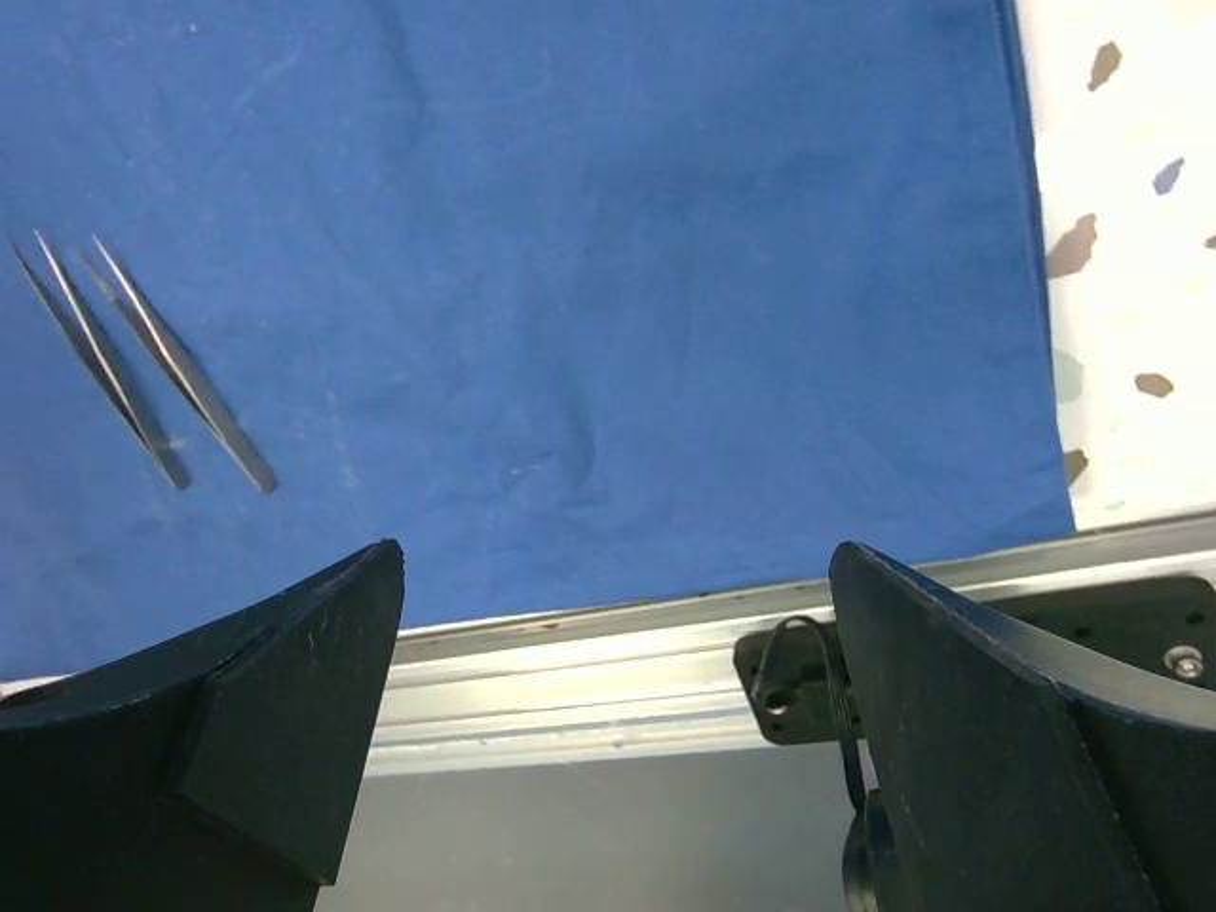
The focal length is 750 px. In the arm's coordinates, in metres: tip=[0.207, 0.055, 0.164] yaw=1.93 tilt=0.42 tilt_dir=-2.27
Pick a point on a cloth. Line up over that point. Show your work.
Cloth: pixel (597, 303)
Spot straight below the gripper: (706, 320)
Offset right in the image ≈ -0.041 m
Offset up in the image ≈ 0.004 m
Image right, in the arm's axes = (cos(yaw), sin(yaw)) = (cos(1.93), sin(1.93)) = (-0.352, 0.936)
Image up, in the arm's axes = (-sin(yaw), cos(yaw)) = (-0.936, -0.352)
Move = offset right × image right + offset up × image up = -0.041 × (-0.352, 0.936) + 0.004 × (-0.936, -0.352) = (0.011, -0.040) m
Goal = tip + move = (0.207, 0.055) + (0.011, -0.040) = (0.218, 0.015) m
Distance to move = √(0.011² + (-0.040)²) = 0.041 m
Lined up to begin with (within 0.02 m)? 0.041 ≥ 0.02, so no
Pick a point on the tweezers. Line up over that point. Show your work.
Tweezers: pixel (86, 333)
Spot straight below the gripper: (706, 320)
Offset right in the image ≈ -0.279 m
Offset up in the image ≈ -0.022 m
Image right, in the arm's axes = (cos(yaw), sin(yaw)) = (cos(1.93), sin(1.93)) = (-0.352, 0.936)
Image up, in the arm's axes = (-sin(yaw), cos(yaw)) = (-0.936, -0.352)
Move = offset right × image right + offset up × image up = -0.279 × (-0.352, 0.936) + (-0.022) × (-0.936, -0.352) = (0.119, -0.253) m
Goal = tip + move = (0.207, 0.055) + (0.119, -0.253) = (0.326, -0.198) m
Distance to move = √(0.119² + (-0.253)²) = 0.280 m
Lined up to begin with (within 0.02 m)? 0.280 ≥ 0.02, so no
